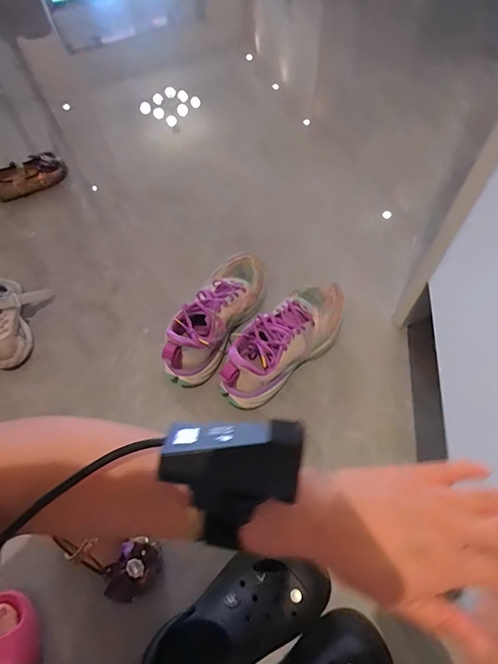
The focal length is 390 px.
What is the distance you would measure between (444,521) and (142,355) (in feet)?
1.886

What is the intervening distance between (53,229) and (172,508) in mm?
836

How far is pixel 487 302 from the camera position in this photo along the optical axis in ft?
1.751

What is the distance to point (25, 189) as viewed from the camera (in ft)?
2.884

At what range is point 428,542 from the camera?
22.0cm

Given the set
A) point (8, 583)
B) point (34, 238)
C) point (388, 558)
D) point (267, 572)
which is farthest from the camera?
point (34, 238)

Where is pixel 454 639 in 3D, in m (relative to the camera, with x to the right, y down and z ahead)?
(0.111, 0.166, 0.212)

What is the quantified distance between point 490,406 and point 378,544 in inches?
16.57

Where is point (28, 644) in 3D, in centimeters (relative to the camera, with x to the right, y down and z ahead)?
(-28.3, 40.2, 50.3)

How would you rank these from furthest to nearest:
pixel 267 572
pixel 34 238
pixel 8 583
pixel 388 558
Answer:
pixel 34 238 → pixel 8 583 → pixel 267 572 → pixel 388 558

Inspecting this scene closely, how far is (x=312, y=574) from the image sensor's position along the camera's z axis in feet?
1.629

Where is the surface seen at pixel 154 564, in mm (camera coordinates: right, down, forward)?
(-127, 310, 524)

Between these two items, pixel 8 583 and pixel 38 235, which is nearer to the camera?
pixel 8 583

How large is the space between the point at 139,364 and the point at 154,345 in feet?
0.142

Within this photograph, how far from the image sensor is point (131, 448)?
0.216 m

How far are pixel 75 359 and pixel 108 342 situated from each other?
0.227 ft

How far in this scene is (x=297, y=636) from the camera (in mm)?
499

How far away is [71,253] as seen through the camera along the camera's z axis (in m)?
0.812

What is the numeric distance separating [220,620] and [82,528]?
0.306 m

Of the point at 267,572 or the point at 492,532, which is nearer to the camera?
the point at 492,532

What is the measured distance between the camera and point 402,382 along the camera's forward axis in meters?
0.663

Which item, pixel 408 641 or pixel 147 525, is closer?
pixel 147 525

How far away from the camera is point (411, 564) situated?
0.216 metres
